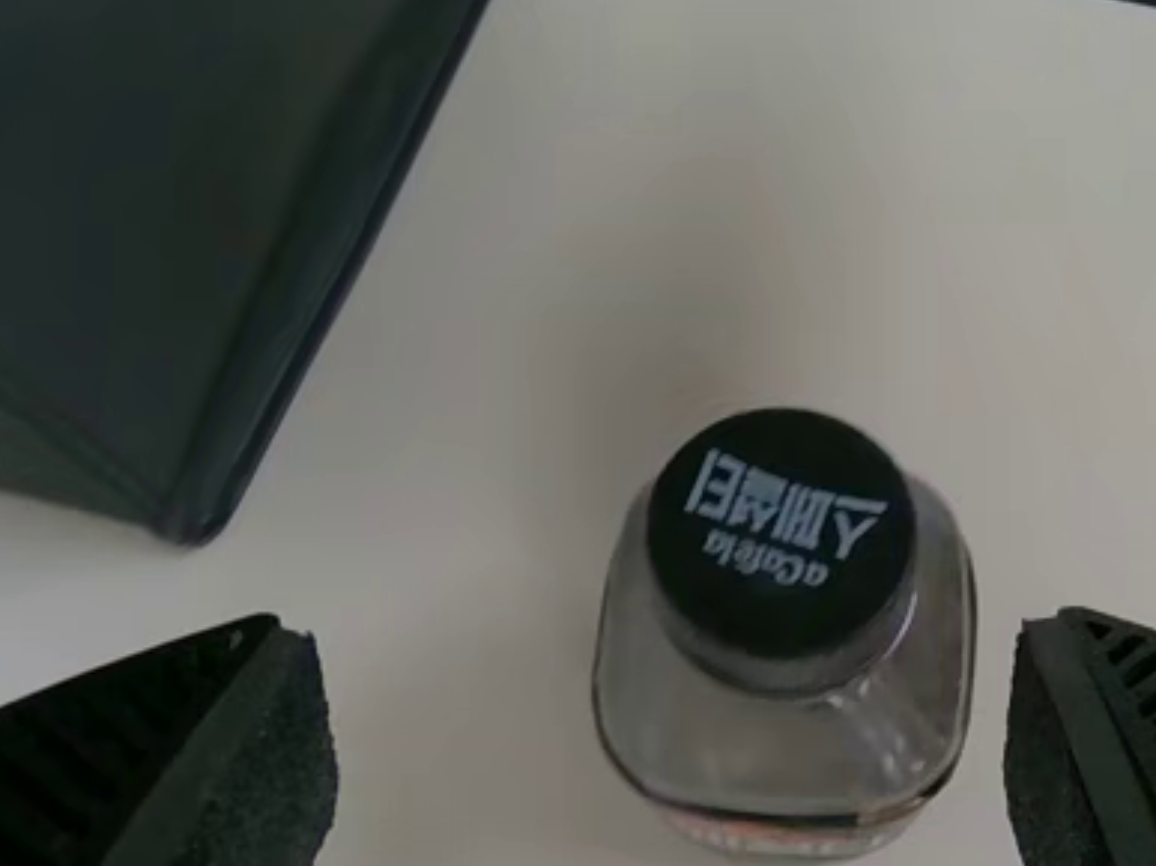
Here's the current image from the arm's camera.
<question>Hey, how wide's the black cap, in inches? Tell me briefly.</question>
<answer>1.4 inches</answer>
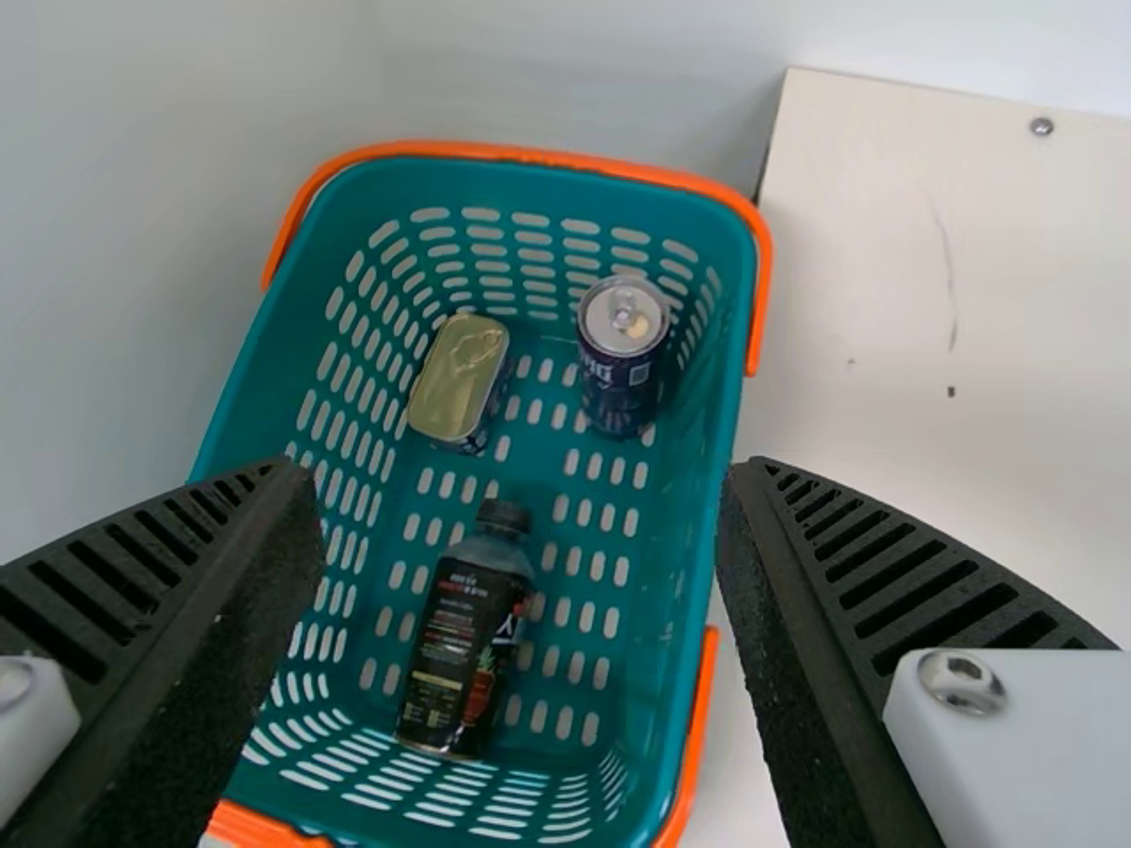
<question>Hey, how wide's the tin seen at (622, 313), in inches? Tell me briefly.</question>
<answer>1.9 inches</answer>
